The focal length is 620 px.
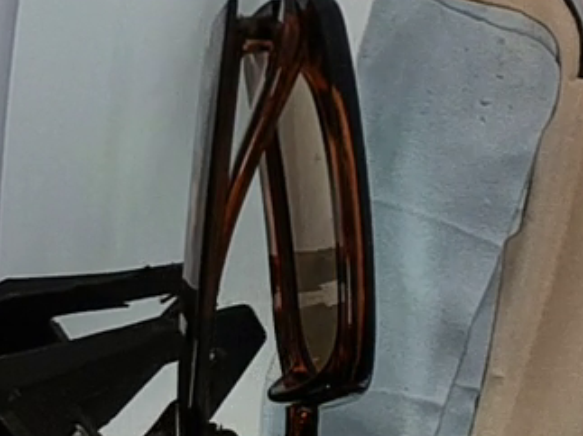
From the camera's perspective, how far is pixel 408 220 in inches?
6.85

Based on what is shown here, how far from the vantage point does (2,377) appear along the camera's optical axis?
0.476ft

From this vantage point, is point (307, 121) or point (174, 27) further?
point (174, 27)

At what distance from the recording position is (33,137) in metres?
0.42

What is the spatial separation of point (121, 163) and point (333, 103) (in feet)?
0.83

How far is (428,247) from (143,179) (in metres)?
0.18

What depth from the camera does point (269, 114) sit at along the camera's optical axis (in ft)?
0.33

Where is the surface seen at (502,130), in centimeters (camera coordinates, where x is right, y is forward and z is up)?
(5.9, 16.6, 2.3)

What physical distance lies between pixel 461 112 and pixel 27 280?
0.16m

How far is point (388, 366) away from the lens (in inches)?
7.15

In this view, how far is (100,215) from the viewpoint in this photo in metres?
0.35

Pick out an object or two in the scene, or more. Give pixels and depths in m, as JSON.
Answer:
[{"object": "sunglasses", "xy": [314, 218], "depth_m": 0.106}, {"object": "light blue cloth", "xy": [446, 254], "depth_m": 0.175}]

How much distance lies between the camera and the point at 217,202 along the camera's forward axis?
99 mm

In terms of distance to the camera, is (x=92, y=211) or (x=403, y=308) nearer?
(x=403, y=308)

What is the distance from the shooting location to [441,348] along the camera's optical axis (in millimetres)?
181

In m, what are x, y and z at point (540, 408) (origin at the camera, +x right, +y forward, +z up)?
(0.070, 0.160, -0.053)

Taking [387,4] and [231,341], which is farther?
[231,341]
